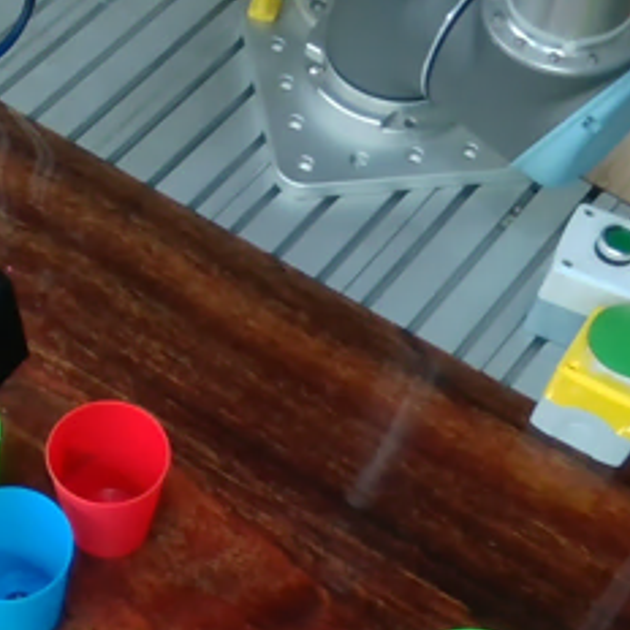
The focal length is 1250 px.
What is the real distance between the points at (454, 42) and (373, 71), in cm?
9.1
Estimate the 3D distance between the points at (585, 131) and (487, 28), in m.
0.097
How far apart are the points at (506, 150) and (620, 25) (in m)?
0.125
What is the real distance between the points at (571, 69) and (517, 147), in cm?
7.8
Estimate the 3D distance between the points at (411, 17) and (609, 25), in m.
0.159
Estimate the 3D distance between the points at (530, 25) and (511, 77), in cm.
4.1
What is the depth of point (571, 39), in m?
0.812
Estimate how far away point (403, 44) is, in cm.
92.7
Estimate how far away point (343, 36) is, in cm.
97.6
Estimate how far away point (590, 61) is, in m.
0.824
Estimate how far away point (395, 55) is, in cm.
94.1
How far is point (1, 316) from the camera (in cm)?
56.1
